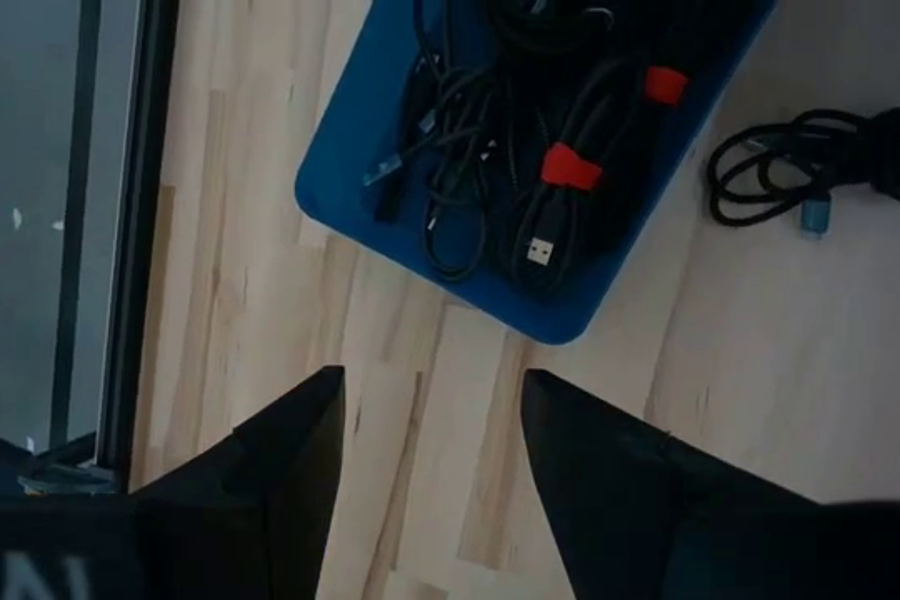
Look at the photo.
Determine whether the blue bin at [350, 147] is within 64 cm of the end-effector fingertips. Return a boolean.
true

